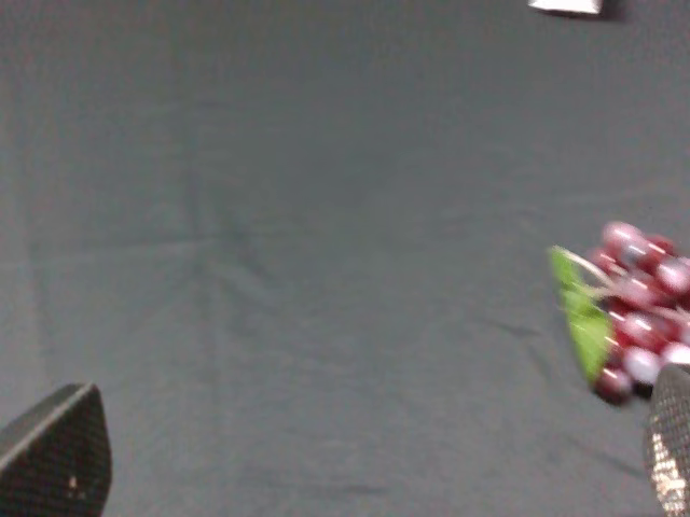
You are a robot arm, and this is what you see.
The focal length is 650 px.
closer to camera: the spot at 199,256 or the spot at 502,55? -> The spot at 199,256.
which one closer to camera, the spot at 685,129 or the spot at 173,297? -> The spot at 173,297.
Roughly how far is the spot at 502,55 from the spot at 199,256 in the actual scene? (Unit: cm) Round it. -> 28 cm.
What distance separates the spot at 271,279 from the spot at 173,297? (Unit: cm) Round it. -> 6 cm.
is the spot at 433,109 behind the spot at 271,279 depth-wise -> Yes.
